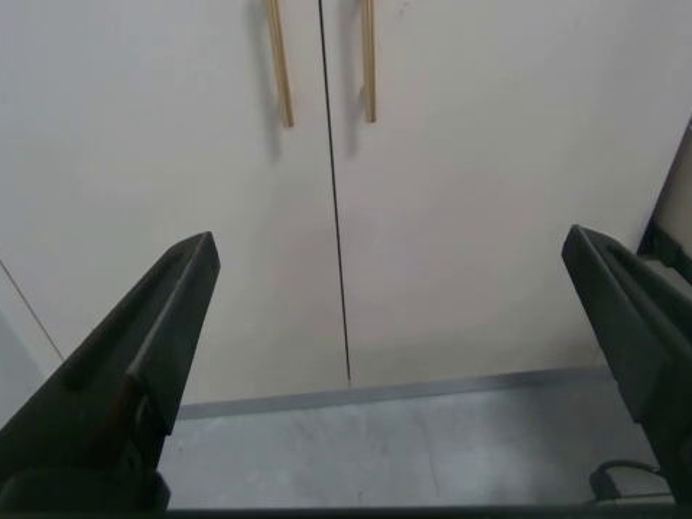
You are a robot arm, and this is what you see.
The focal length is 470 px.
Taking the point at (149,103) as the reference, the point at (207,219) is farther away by 80 mm.
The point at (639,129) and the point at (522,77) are 159 mm apart.
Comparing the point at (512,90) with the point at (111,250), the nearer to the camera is the point at (512,90).
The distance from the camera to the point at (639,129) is 510 mm.
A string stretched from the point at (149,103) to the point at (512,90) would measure 352 mm.
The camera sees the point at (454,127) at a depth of 490 mm.
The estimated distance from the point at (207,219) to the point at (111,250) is 120 mm.
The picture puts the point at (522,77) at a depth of 464 mm.
